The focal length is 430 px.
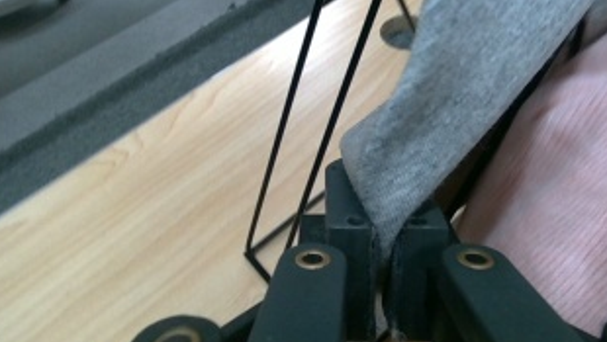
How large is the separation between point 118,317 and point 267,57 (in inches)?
9.30

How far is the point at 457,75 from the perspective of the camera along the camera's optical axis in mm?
78

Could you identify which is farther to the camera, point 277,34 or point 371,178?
point 277,34

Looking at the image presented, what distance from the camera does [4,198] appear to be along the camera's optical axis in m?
1.073

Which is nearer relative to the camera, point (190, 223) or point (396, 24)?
point (190, 223)

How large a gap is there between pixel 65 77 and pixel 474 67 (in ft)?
4.753

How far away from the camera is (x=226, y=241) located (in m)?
0.282

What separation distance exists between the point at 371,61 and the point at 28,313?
0.306m

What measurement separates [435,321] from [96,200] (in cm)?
29.2

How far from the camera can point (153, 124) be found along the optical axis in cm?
34.9

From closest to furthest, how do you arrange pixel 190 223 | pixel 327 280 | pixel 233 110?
pixel 327 280, pixel 190 223, pixel 233 110

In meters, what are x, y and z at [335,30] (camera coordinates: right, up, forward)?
(0.030, 0.130, 0.389)

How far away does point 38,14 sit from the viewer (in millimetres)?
1493

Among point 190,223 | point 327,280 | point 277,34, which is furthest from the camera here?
point 277,34

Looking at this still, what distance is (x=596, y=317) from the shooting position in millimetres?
98

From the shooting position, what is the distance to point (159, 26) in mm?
1384

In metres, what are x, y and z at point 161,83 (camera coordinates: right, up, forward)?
(-0.405, 0.253, 1.237)

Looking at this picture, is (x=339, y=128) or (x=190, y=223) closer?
(x=190, y=223)

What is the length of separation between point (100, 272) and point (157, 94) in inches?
39.84

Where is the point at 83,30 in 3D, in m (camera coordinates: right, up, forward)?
(-0.718, 0.461, 1.417)

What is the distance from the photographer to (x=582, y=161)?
0.097 m

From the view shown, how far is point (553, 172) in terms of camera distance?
0.103 meters

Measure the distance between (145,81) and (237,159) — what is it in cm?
104.4
